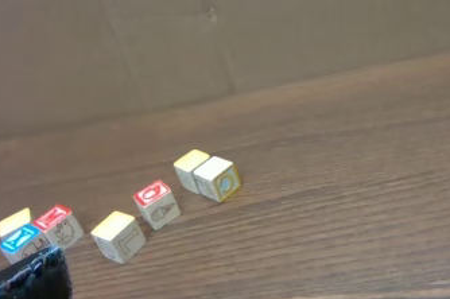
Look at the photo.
Along where the gripper points, the separation between its tips and the sketch block at <117, 235> is 0.228 m.
To line up with the sketch block at <117, 235>, the gripper must shift left.
